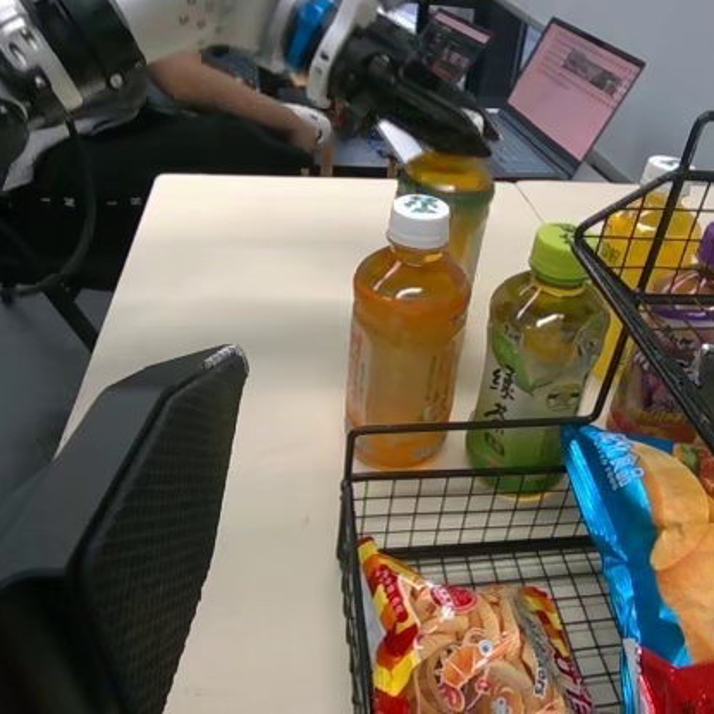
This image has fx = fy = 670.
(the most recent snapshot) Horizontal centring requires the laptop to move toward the left.
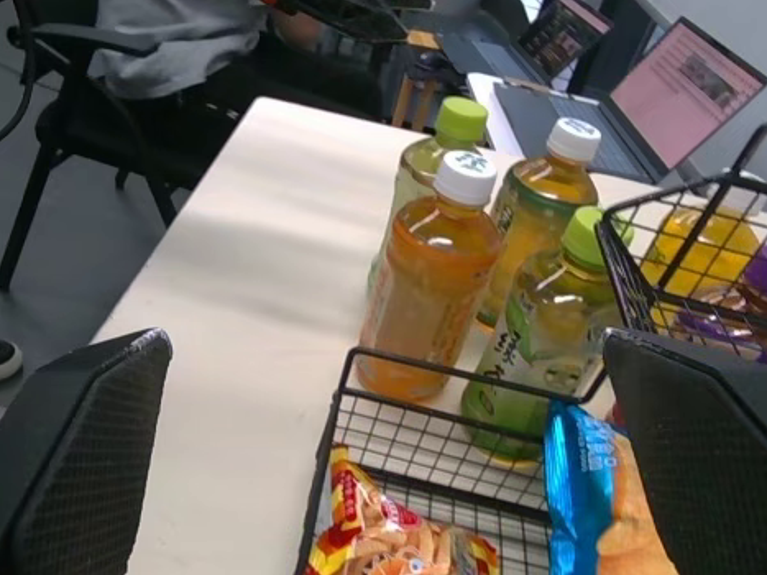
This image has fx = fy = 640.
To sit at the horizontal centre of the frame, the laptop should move left.
